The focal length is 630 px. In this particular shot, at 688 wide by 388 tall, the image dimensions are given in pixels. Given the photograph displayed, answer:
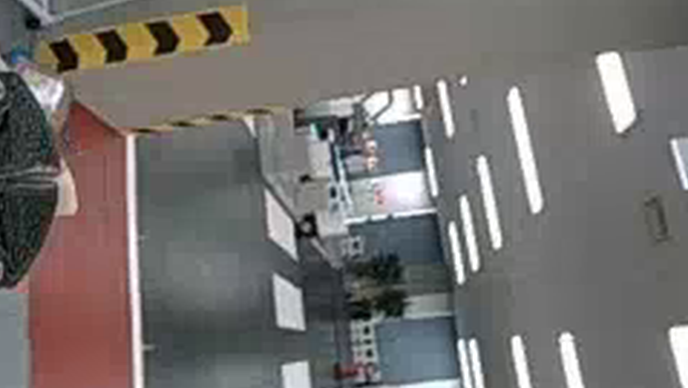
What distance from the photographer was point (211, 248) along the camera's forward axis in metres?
4.294

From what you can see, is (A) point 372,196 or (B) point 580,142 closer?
(B) point 580,142

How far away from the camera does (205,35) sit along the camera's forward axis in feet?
6.977

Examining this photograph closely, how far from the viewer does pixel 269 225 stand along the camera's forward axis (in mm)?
6672

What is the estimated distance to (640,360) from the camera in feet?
14.253

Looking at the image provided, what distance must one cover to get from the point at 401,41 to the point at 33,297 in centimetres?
159.7

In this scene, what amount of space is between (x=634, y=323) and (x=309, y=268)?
560.8cm

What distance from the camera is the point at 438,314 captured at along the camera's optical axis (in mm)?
13133

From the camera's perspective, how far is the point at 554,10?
230.3cm

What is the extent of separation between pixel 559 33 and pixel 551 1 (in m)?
0.264

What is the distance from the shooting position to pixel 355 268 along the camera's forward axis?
13.341 metres

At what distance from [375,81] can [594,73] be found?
2.315 meters

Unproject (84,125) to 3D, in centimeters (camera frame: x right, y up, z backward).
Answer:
(-110.7, 29.5, -255.1)

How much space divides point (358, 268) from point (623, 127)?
384.28 inches

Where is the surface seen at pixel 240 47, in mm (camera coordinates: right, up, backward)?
(-380, 534, -2232)

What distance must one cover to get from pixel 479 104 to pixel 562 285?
3259 mm

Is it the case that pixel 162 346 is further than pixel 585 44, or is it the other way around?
pixel 162 346

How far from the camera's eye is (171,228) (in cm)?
351.7

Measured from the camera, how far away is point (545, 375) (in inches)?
274.27

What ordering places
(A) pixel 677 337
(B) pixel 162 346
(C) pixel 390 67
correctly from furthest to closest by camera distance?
1. (A) pixel 677 337
2. (B) pixel 162 346
3. (C) pixel 390 67

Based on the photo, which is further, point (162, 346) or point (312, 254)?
point (312, 254)

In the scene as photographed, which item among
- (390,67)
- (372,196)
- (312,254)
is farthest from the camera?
(372,196)

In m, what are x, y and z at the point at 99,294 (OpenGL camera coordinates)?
(-1.006, -0.415, -2.476)
